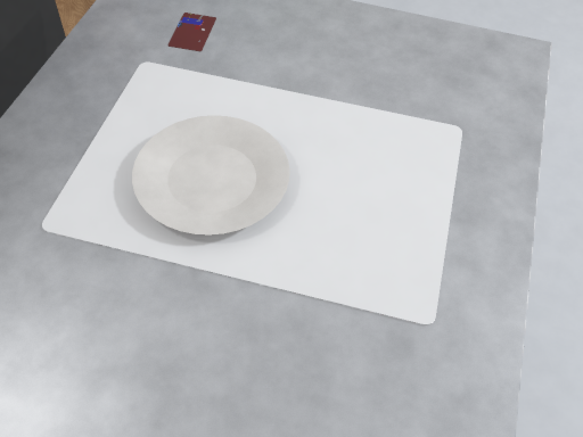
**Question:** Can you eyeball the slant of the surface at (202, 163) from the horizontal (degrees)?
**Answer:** Roughly 0°

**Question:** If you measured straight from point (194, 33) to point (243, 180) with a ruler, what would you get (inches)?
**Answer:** Roughly 12.3 inches

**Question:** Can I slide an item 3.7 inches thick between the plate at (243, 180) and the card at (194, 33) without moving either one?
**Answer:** Yes

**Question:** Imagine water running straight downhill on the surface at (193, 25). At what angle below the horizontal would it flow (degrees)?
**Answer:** Roughly 0°

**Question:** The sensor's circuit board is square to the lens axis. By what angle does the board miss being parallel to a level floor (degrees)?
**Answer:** Roughly 37°

